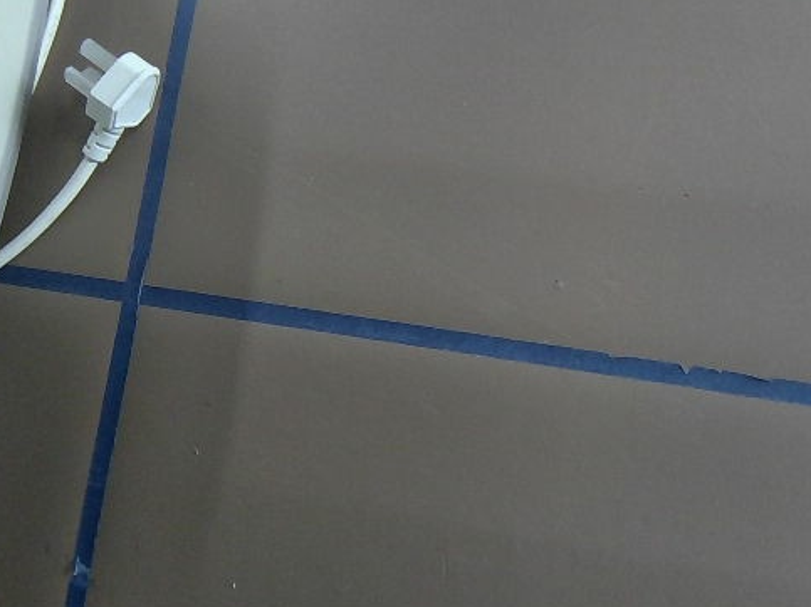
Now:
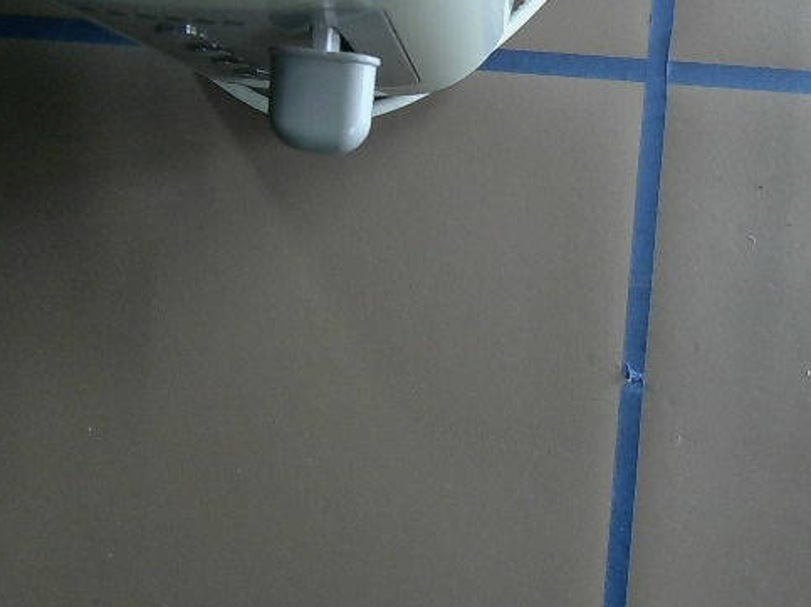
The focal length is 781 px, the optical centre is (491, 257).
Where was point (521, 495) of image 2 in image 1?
out of view
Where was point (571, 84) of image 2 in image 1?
[62, 299]
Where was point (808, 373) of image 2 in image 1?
[233, 586]
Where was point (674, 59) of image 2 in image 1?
[146, 284]
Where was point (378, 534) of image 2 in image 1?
out of view
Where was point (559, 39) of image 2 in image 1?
[58, 260]
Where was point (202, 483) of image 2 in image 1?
out of view
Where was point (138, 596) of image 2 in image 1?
out of view
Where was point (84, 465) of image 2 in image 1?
out of view
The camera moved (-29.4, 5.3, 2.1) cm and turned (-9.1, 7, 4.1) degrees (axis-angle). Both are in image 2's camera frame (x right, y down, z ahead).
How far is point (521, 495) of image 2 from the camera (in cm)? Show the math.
Same point in image 1: out of view, so can't triangulate
Depth by eye ≈ 34.6 cm
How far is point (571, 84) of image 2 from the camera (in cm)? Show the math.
Same point in image 1: (62, 299)
Lens distortion: small
Corrected for the turn = (62, 299) rotated by (9.1, -7, -4.1) degrees = (-72, 210)
Parallax in x = -72 − 571 = -643 px
Pixels from centre = -72 − 491 = -563 px
Depth = (focal length × move right − pixels from centre × move ahead) / parallax = (781 × (-29.4) − (-563) × 2.1) / (-643) = (-22961.4 − (-1182.3)) / (-643) = -21779.1 / (-643) = 33.9 cm
